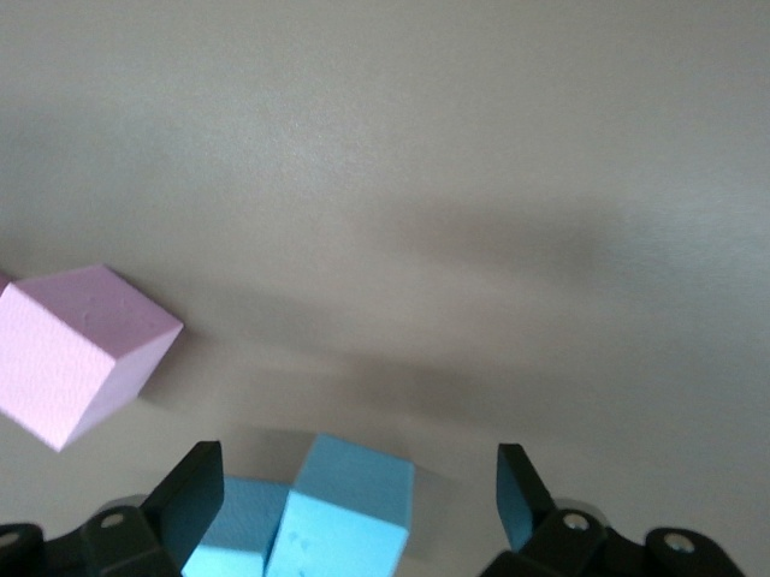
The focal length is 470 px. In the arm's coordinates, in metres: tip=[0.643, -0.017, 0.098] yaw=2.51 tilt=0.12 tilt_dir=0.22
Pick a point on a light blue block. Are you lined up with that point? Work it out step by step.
Light blue block: pixel (345, 522)
Where the gripper would land: (384, 370)
Error right in the image ≈ -0.015 m
Error up in the image ≈ -0.057 m
Image right, in the arm's axes = (cos(yaw), sin(yaw)) = (cos(2.51), sin(2.51)) = (-0.807, 0.590)
Image up, in the arm's axes = (-sin(yaw), cos(yaw)) = (-0.590, -0.807)
Move = error right × image right + error up × image up = -0.015 × (-0.807, 0.590) + (-0.057) × (-0.590, -0.807) = (0.046, 0.037) m
Target = tip + move = (0.643, -0.017) + (0.046, 0.037) = (0.689, 0.020) m
Distance to move = √(0.046² + 0.037²) = 0.059 m
Lined up (within 0.02 m)? 0.059 ≥ 0.02, so no
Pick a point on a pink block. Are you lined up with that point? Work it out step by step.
Pink block: pixel (84, 339)
Where the gripper would land: (384, 370)
Error right in the image ≈ -0.133 m
Error up in the image ≈ 0.034 m
Image right, in the arm's axes = (cos(yaw), sin(yaw)) = (cos(2.51), sin(2.51)) = (-0.807, 0.590)
Image up, in the arm's axes = (-sin(yaw), cos(yaw)) = (-0.590, -0.807)
Move = error right × image right + error up × image up = -0.133 × (-0.807, 0.590) + 0.034 × (-0.590, -0.807) = (0.087, -0.106) m
Target = tip + move = (0.643, -0.017) + (0.087, -0.106) = (0.730, -0.123) m
Distance to move = √(0.087² + (-0.106)²) = 0.137 m
Lined up (within 0.02 m)? 0.137 ≥ 0.02, so no
